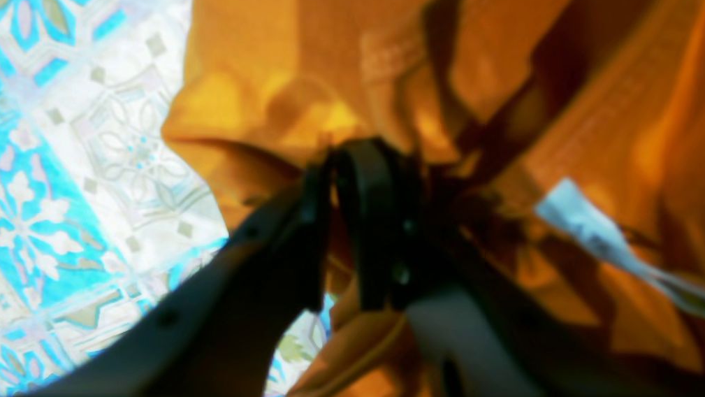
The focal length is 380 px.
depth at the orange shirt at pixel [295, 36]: 12.0 cm
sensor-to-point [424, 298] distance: 9.0 cm
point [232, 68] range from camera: 12.9 cm
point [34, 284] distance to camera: 21.7 cm
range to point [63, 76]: 16.8 cm
